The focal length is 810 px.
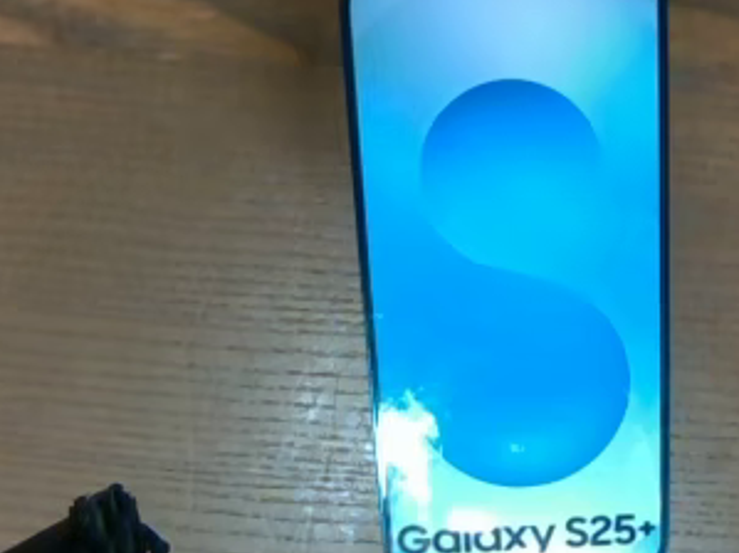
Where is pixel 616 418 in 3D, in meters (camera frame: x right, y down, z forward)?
(0.063, 0.036, 0.198)

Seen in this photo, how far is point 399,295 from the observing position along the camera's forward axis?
0.198m

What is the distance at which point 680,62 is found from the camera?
18.7 cm

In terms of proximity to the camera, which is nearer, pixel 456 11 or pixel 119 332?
pixel 456 11

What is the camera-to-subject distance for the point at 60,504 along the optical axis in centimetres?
23.0

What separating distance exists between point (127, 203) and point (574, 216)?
4.35 inches

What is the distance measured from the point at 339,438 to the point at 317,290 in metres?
0.041

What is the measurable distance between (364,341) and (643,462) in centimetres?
7.9

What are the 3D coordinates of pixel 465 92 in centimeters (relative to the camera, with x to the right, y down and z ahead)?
(2.3, -4.3, 18.7)

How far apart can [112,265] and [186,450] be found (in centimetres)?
5.2

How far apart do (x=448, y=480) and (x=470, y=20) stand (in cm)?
11.4

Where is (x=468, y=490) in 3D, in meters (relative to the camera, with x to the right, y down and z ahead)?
(0.026, 0.055, 0.207)

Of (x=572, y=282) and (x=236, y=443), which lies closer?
(x=572, y=282)

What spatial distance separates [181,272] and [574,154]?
103 millimetres

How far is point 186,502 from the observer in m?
0.226

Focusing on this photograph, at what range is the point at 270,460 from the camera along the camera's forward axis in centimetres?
22.1

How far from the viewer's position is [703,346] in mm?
201

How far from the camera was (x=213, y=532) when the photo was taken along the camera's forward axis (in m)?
0.227

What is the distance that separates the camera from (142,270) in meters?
0.214

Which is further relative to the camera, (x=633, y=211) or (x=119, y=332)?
(x=119, y=332)

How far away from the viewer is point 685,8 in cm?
18.5
